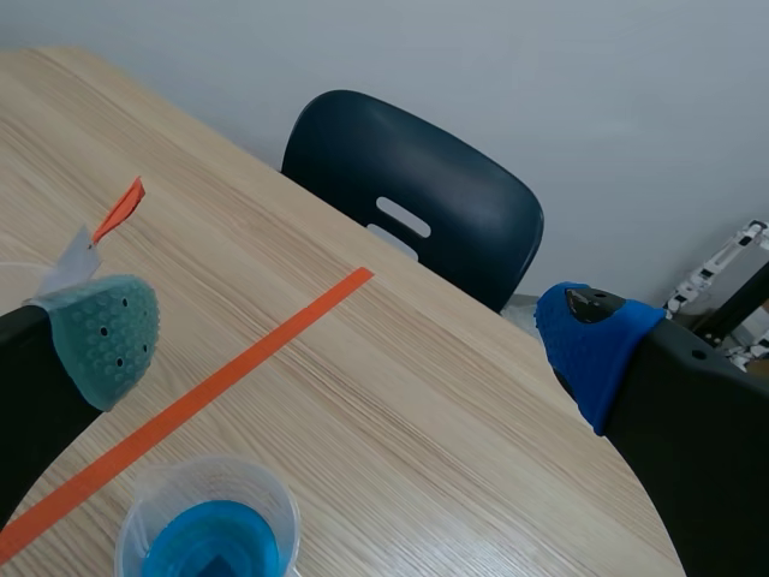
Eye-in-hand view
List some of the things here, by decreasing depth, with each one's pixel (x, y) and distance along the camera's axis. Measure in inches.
1. dark blue chair: [350, 149], 30.4 in
2. orange tag: [129, 202], 12.3 in
3. orange tape strip: [25, 528], 12.0 in
4. clear plastic cup: [165, 494], 10.8 in

